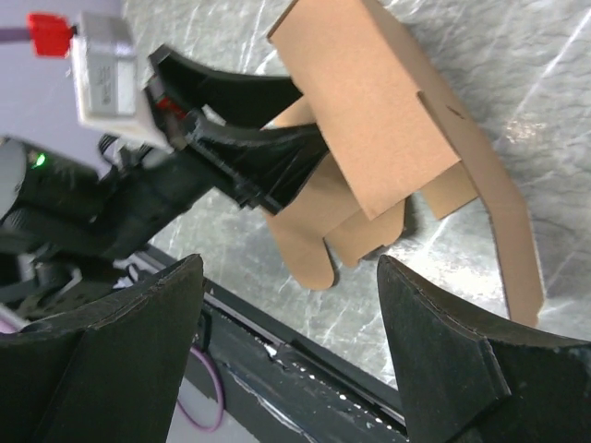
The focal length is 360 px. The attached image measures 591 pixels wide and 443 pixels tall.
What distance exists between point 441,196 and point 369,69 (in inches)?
4.77

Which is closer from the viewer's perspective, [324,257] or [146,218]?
[146,218]

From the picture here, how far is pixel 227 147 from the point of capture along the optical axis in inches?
8.59

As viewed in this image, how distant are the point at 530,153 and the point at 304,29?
0.164 meters

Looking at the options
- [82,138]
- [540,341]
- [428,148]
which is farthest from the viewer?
[82,138]

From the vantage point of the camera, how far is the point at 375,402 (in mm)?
319

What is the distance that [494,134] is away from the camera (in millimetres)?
245

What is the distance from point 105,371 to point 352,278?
26.7cm

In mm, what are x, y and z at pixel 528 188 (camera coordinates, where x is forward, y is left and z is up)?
(233, -147, 20)

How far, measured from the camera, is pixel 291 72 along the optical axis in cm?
22.9

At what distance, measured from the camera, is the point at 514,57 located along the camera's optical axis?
235mm

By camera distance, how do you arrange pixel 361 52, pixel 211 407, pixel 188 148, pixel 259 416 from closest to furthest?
pixel 361 52
pixel 188 148
pixel 259 416
pixel 211 407

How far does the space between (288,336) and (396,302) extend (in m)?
0.291

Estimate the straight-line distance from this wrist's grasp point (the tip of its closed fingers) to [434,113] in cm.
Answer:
9.9

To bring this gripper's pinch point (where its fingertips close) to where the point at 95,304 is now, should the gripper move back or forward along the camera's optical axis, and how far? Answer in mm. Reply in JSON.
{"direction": "back", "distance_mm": 56}

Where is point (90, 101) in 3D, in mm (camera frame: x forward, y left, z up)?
(180, 106, 59)

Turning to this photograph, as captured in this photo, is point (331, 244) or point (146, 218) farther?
point (331, 244)

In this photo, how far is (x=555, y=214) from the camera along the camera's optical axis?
0.224m

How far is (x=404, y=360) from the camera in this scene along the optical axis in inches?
4.34

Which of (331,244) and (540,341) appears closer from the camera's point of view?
(540,341)

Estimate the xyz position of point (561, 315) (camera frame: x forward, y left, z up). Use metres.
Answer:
(0.223, -0.162, -0.060)

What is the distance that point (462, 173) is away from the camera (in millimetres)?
260

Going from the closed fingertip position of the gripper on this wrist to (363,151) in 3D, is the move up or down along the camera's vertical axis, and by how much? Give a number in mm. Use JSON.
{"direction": "up", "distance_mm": 55}

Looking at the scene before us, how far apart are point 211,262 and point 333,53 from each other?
1.100 feet

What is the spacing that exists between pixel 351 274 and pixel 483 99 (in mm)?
175

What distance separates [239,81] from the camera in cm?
28.4

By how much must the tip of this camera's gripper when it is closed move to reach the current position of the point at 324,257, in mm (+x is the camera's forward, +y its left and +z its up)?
(196, -27, -18)
